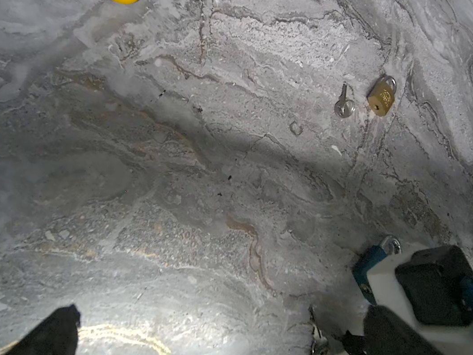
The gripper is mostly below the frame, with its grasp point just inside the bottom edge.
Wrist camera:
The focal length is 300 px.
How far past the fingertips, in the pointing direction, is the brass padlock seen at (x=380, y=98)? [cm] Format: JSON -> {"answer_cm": 22.3}
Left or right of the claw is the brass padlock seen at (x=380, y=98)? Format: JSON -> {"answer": "right"}
